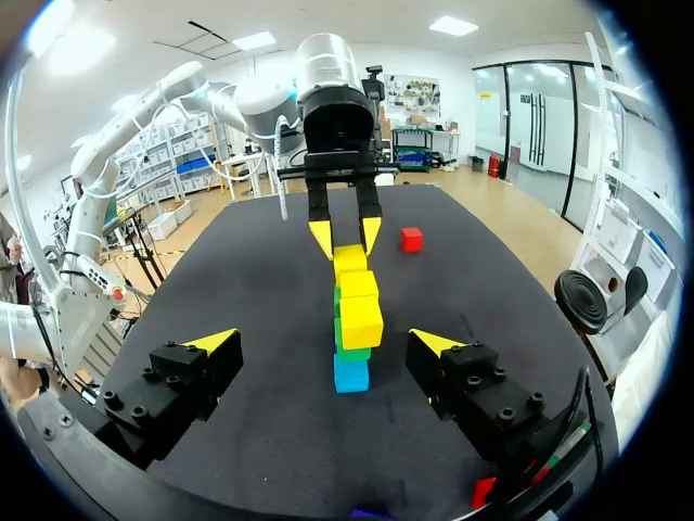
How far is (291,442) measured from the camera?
0.484ft

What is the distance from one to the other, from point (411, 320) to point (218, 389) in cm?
23.4

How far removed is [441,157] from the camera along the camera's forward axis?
3787mm

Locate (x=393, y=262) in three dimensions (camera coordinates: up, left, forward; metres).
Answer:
(-0.015, -0.097, 0.359)

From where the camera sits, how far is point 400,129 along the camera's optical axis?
3552 millimetres

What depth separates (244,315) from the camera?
0.937ft

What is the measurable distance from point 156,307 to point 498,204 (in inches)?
130.41

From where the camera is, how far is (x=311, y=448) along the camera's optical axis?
0.142 metres

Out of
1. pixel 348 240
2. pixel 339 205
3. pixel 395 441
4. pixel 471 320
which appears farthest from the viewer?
pixel 339 205

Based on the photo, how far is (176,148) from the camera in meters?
3.480

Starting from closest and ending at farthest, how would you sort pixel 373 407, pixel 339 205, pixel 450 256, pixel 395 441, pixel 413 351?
pixel 413 351, pixel 395 441, pixel 373 407, pixel 450 256, pixel 339 205

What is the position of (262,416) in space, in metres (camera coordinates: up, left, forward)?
(-0.155, 0.066, 0.170)

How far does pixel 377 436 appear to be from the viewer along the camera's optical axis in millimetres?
147

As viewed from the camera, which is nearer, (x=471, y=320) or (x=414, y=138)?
(x=471, y=320)

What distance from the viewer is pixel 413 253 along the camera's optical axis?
373 millimetres

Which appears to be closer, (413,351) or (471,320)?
(413,351)

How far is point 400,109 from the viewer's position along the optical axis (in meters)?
3.634

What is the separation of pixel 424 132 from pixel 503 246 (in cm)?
416.0

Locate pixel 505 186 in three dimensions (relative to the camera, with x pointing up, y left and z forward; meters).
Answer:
(1.154, -3.002, 3.006)

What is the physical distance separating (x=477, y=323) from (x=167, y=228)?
322.0cm

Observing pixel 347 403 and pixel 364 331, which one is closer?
pixel 364 331

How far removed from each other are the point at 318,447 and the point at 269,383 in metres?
0.085

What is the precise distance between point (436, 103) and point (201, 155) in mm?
4821
